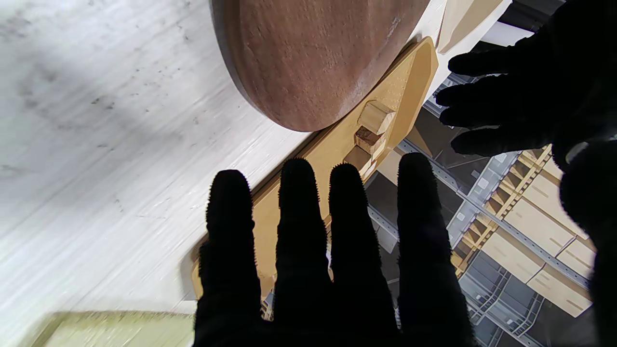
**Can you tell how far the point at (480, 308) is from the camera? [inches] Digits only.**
19.7

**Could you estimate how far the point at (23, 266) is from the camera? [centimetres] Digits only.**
10.3

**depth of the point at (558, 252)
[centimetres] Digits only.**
49.1

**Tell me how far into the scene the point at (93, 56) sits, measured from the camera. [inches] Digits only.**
3.4

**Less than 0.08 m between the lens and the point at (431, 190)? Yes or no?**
no

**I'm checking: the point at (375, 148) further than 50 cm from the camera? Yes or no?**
no

